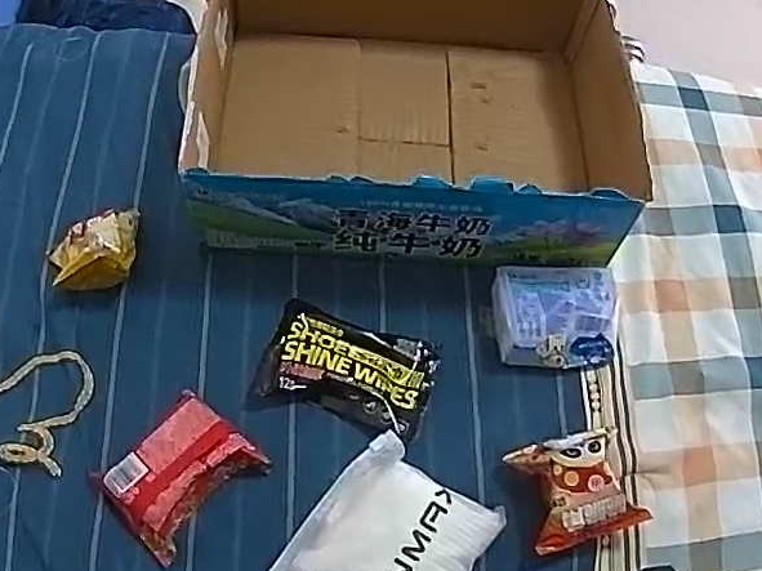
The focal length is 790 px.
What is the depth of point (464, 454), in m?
0.52
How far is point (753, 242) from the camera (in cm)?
57.9
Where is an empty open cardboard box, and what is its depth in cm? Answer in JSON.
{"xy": [417, 97], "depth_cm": 64.4}
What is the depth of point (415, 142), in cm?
62.3
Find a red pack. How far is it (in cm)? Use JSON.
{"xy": [181, 473], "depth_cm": 49.0}
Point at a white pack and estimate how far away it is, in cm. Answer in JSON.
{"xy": [391, 541], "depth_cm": 44.7}
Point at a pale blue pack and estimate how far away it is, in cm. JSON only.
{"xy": [555, 316], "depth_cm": 53.2}
